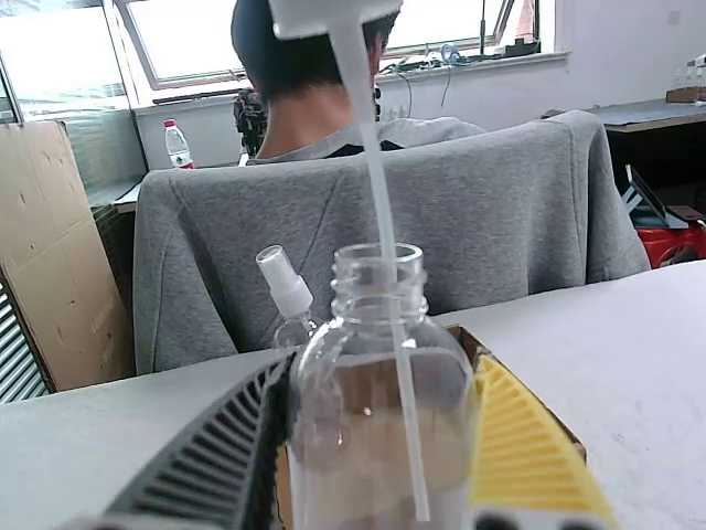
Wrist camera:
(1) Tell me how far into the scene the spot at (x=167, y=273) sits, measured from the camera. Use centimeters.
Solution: 45.1 cm
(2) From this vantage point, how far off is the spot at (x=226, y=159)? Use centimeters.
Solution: 184.6 cm
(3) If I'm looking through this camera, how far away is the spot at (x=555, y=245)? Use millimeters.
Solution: 516 mm
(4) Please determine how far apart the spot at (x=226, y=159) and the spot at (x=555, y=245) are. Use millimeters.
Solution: 1540 mm
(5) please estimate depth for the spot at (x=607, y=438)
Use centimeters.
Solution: 32.2 cm
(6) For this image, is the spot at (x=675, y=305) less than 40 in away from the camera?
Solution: yep
